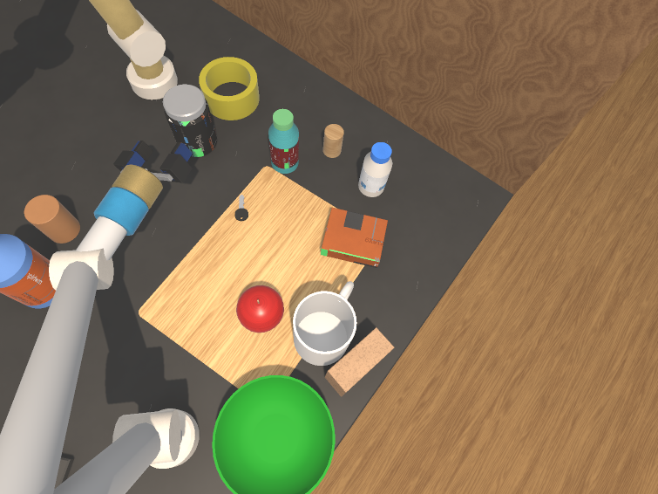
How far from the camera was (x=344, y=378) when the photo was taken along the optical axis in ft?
1.845

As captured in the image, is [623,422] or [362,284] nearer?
[362,284]

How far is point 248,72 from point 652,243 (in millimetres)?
1569

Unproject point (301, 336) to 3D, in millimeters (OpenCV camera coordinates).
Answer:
(-39, 128, 642)

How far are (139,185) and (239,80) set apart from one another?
323 mm

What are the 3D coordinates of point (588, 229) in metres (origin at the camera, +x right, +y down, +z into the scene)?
(0.932, -0.061, 1.615)

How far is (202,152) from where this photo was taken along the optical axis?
739 millimetres

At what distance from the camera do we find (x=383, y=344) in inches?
22.94

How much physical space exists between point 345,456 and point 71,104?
3.597 feet

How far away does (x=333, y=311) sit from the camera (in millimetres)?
640

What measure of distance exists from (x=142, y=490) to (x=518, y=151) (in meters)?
0.800

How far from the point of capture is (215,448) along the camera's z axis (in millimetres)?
540

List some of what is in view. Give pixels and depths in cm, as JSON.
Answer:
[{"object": "jar", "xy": [190, 119], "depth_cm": 66.5}, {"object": "key", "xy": [241, 210], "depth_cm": 71.6}, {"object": "mug", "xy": [324, 325], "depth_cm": 65.0}, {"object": "box", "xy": [354, 237], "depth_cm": 68.3}]

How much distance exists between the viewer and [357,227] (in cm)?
69.1

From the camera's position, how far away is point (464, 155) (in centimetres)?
92.2

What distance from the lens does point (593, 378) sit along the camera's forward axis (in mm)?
1406

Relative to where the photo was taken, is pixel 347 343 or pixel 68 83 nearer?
pixel 347 343

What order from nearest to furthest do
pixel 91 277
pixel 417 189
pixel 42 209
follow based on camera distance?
1. pixel 91 277
2. pixel 42 209
3. pixel 417 189
